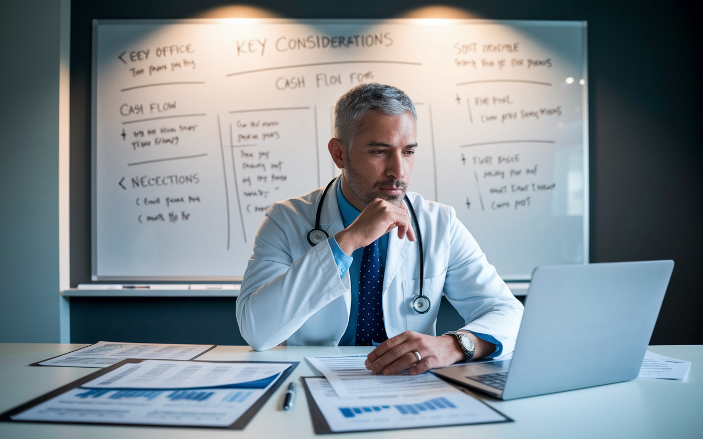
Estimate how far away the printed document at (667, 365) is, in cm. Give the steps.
Edge pixels: (641, 363), (687, 375)
Physical size ≈ 10.7 cm
Apparent size = sqrt((687 - 641)^2 + (375 - 363)^2) = 48 px
Focal length ≈ 430 px
Distance from the camera = focal length * physical size / apparent size = 430 * 10.7 / 48 = 95.9 cm
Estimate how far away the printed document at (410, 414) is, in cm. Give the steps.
Edge pixels: (311, 419), (509, 419)
Physical size ≈ 31.8 cm
Apparent size = 509 - 311 = 198 px
Distance from the camera = focal length * physical size / apparent size = 430 * 31.8 / 198 = 69.1 cm
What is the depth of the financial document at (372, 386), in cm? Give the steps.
Edge pixels: (306, 357), (458, 392)
Physical size ≈ 30.6 cm
Apparent size = sqrt((458 - 306)^2 + (392 - 357)^2) = 156 px
Distance from the camera = focal length * physical size / apparent size = 430 * 30.6 / 156 = 84.3 cm
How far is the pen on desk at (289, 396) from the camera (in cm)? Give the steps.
Edge pixels: (294, 382), (286, 410)
Physical size ≈ 5.0 cm
Apparent size = sqrt((294 - 286)^2 + (410 - 382)^2) = 29 px
Distance from the camera = focal length * physical size / apparent size = 430 * 5.0 / 29 = 74.1 cm
